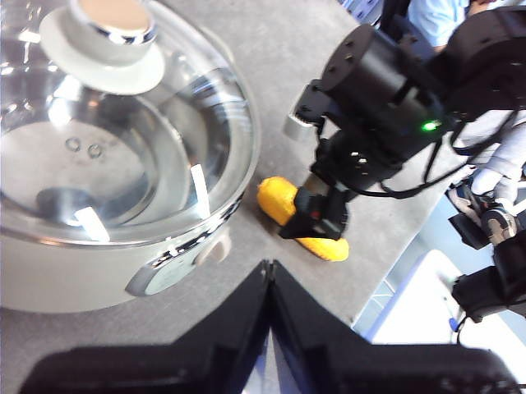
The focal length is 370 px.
finger-to-corn seen at (278, 201) gap: 29 cm
the lid seen at (123, 157) lateral offset from jaws: Left by 14 cm
the lid seen at (123, 157) distance from viewpoint: 35 cm
